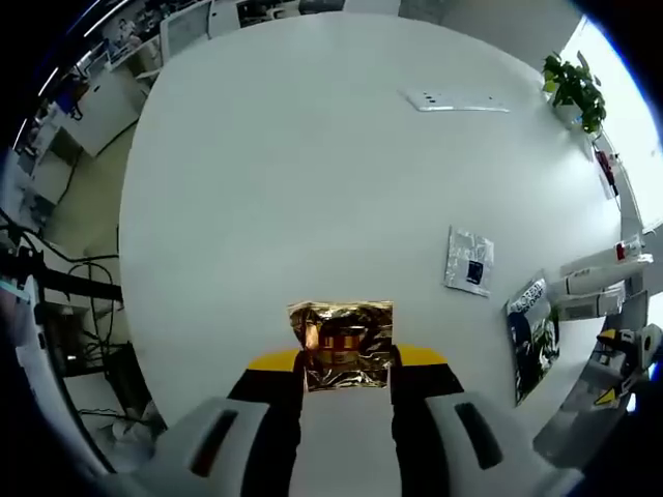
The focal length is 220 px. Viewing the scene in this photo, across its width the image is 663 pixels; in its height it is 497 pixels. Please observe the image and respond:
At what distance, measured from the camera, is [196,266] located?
181 millimetres

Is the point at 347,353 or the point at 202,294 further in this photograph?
the point at 202,294

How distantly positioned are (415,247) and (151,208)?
304mm

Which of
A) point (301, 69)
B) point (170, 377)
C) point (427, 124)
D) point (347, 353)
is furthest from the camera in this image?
point (301, 69)

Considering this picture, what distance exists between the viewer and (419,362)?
3.09 inches

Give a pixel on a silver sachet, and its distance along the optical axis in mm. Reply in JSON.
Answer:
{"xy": [469, 261], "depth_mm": 192}

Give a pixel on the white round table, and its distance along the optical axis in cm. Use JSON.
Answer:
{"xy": [290, 176], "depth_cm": 20.8}

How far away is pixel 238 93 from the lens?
24.6 cm

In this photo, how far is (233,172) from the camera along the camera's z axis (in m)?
0.208

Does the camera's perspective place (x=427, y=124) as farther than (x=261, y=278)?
Yes

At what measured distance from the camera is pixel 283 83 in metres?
0.253

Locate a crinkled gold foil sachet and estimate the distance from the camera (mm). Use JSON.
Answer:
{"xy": [342, 330], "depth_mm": 111}

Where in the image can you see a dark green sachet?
(528,337)

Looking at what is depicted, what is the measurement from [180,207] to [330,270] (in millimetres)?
180

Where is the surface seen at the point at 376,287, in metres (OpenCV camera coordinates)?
(0.035, 0.034, 0.184)

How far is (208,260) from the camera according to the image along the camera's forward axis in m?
0.183

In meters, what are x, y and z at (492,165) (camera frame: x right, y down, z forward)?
(0.221, -0.117, 0.232)

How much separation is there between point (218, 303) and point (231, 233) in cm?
6.7

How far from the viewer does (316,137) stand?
223 millimetres

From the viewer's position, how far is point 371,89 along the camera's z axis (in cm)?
25.4

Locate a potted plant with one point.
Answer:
(574, 88)

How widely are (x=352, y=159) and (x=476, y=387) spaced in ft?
0.917

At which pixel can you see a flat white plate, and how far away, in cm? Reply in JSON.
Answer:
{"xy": [456, 100], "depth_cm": 26.7}
